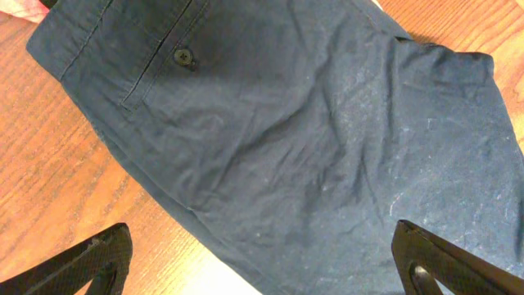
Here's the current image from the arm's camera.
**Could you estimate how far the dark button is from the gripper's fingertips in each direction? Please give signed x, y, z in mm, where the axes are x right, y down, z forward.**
(-68, -117, 141)

